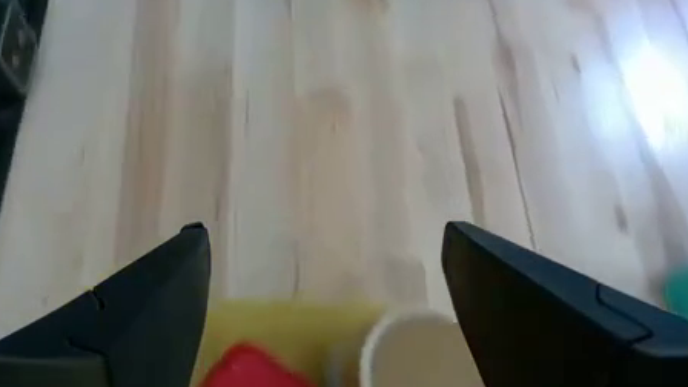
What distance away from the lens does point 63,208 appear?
11.73 inches

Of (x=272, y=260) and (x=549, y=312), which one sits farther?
(x=272, y=260)

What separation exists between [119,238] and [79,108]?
0.099 m

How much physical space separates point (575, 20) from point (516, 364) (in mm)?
479

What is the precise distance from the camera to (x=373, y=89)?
0.397m

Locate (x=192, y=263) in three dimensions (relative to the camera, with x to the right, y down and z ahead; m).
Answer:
(-0.027, 0.012, 0.087)

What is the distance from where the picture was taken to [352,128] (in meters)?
0.378

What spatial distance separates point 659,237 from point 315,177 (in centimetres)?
27.6

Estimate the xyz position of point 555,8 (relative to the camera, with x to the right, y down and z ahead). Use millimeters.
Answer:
(199, -176, 487)

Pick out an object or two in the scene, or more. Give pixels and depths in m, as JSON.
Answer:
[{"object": "jar", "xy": [420, 377], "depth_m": 0.212}, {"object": "yellow bin", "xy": [294, 315], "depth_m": 0.293}]

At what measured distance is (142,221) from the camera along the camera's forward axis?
12.19 inches

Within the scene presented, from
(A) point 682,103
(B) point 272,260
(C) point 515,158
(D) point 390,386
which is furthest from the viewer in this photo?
(A) point 682,103

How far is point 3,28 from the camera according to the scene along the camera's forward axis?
274 millimetres

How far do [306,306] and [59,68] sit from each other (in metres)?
0.238

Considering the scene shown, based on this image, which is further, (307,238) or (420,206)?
(420,206)

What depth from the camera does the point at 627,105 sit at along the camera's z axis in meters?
0.463

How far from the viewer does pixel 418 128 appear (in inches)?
15.52

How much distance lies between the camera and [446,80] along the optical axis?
0.419 metres
